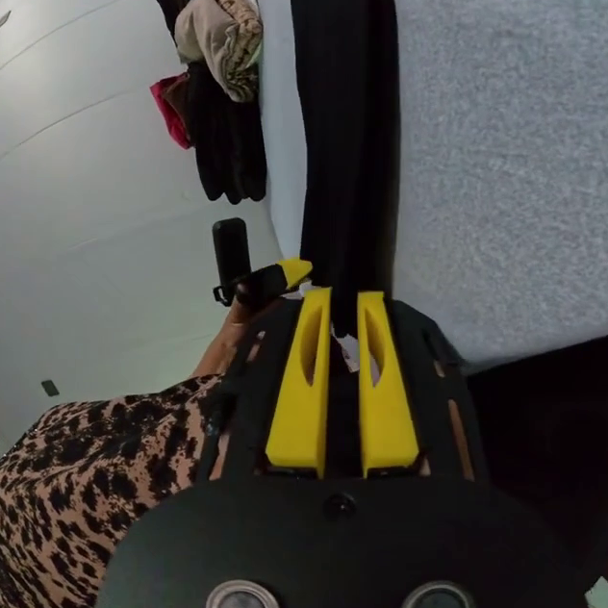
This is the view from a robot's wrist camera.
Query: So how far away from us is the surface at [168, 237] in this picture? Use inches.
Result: Estimated at 50.1 in.
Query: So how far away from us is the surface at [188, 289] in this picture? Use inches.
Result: Estimated at 55.4 in.
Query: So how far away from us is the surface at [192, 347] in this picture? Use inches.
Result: Estimated at 61.2 in.
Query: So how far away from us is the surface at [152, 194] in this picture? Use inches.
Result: Estimated at 45.9 in.
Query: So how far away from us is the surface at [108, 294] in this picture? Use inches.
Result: Estimated at 50.7 in.
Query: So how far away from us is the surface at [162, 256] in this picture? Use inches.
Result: Estimated at 51.2 in.
